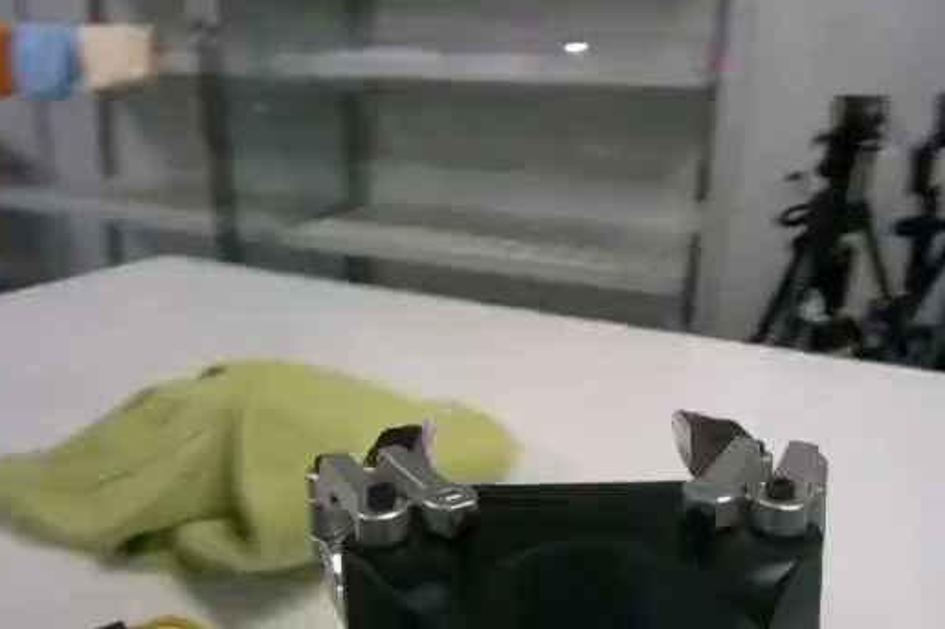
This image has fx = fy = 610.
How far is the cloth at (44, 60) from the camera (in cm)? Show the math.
Actual size ≈ 17.2 cm
Edges: (44, 24), (44, 98)
Size in the image = 98 − 24 = 74 px
Distance = focal length × actual size / size in the image = 610 × 17.2 / 74 = 141.8 cm
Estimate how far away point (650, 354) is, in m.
0.602
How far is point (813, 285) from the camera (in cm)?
107.7
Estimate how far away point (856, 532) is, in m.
0.358
